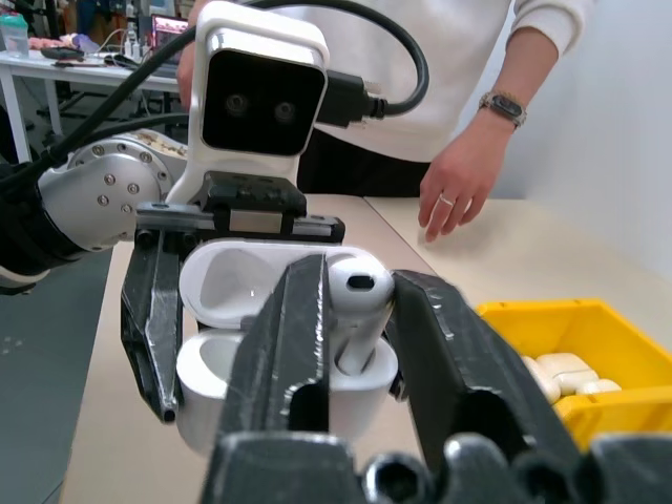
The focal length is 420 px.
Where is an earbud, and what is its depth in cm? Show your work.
Position in the image: (360, 282)
Edge pixels: (361, 257), (361, 372)
Size in the image = 372 − 257 = 115 px
Real size ≈ 2.7 cm
Distance = focal length × real size ÷ size in the image = 420 × 2.7 ÷ 115 = 9.9 cm
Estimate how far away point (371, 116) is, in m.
0.180
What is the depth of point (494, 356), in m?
0.066
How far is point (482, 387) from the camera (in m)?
0.061
